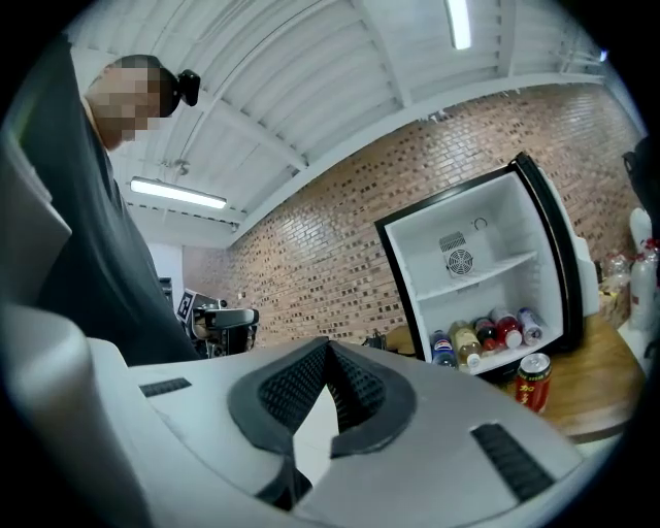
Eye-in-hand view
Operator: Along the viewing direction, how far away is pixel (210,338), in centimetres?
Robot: Approximately 24.0 cm.
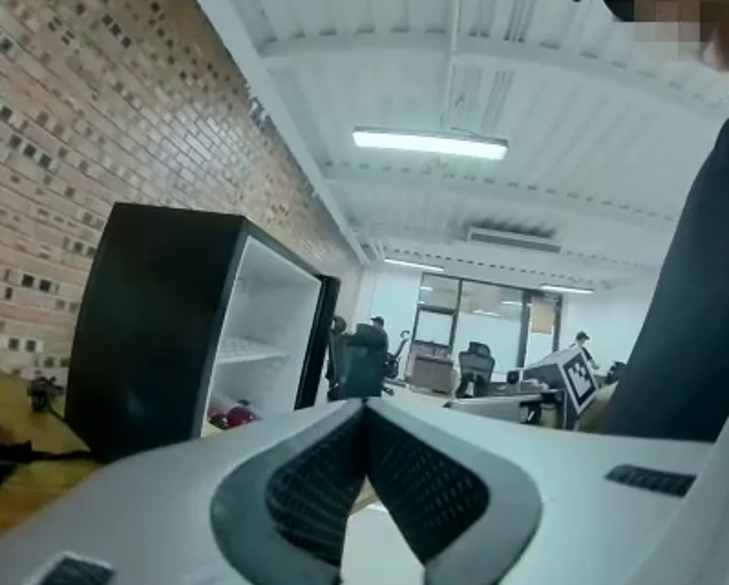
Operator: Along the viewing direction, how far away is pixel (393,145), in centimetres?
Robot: Approximately 204.4 cm.
